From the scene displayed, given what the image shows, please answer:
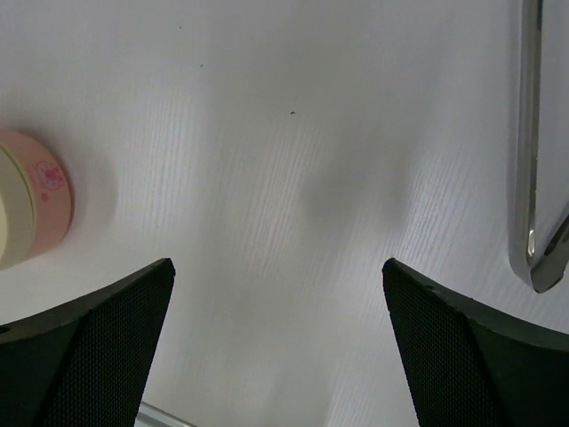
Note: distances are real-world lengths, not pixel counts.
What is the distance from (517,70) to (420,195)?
9.2 centimetres

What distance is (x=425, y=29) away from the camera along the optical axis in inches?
8.38

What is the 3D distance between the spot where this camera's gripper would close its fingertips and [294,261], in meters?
0.118

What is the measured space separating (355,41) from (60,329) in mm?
224

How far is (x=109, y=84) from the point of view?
27.1cm

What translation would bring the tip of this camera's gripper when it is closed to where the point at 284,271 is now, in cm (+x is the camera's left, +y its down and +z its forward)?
(-0.3, 2.3, 12.1)

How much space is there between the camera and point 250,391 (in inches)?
11.88

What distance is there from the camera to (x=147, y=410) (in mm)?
336

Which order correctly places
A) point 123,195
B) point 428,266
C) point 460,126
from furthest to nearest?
point 123,195, point 428,266, point 460,126

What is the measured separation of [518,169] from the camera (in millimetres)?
217

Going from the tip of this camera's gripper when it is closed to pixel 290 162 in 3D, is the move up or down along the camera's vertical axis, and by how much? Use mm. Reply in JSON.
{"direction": "up", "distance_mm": 59}

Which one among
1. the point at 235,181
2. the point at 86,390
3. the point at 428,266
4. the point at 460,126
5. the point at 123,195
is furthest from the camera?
the point at 123,195

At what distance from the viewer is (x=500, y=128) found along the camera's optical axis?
214mm

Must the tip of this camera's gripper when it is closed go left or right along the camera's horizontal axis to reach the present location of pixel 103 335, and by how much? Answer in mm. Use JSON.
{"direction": "left", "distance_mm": 44}

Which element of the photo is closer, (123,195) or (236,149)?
(236,149)

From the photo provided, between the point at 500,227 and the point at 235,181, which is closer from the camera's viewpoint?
the point at 500,227

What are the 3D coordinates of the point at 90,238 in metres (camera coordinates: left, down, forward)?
(0.173, 0.020, 0.308)

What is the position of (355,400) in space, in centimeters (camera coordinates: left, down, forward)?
(-5.7, 14.9, 27.9)

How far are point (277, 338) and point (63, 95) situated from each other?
0.266 metres

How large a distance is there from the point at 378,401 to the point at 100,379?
24.5 cm

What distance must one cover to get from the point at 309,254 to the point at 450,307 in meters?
0.172

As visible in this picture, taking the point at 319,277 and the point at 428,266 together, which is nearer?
the point at 428,266

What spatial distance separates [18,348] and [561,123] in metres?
0.270

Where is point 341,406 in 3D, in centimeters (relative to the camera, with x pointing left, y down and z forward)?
(-4.7, 15.5, 28.3)

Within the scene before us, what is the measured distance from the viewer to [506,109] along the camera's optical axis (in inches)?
8.33

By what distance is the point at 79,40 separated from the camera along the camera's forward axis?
0.883 ft

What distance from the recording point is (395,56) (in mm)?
220
